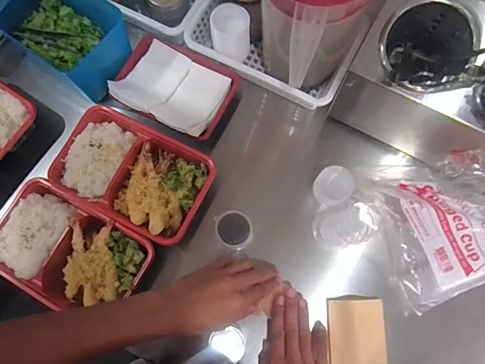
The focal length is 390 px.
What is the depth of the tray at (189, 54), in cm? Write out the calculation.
Endpoints: (132, 52), (231, 115)
Actual span ≈ 18.3 cm
Apparent span = √((231 − 132)² + (115 − 52)²) = 117 px
Depth = focal length × actual span / apparent span = 390 × 18.3 / 117 = 61.0 cm
